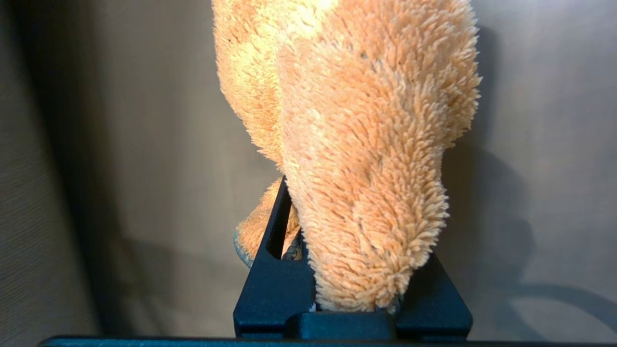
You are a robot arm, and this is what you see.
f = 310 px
**Question:** Depth-wise, the spot at pixel x=81, y=303 or the spot at pixel x=407, y=169: which comes first?
**Answer:** The spot at pixel x=407, y=169 is closer to the camera.

**Question:** Give me the range from the camera to the spot at pixel x=360, y=197.
**Answer:** It's roughly 67 millimeters from the lens.

**Question:** Is it more than 100 millimeters from the camera to the spot at pixel x=363, y=236?
**Answer:** Nope.

